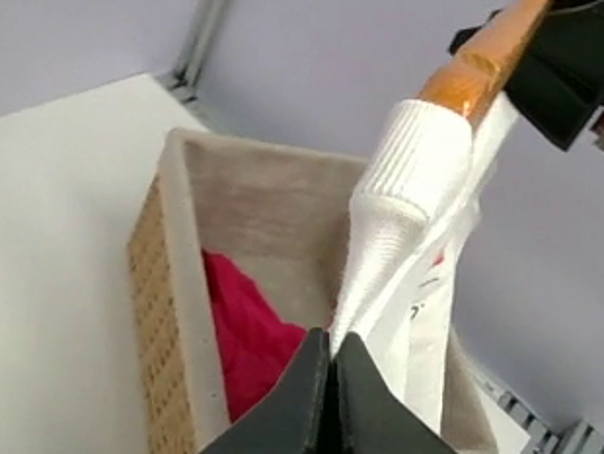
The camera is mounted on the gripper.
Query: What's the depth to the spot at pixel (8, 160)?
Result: 870 mm
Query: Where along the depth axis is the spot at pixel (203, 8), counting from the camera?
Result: 1055 mm
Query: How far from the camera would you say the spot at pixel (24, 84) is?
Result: 901 mm
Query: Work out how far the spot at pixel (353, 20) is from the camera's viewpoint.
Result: 945 mm
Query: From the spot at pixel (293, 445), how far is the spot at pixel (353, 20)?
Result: 904 mm
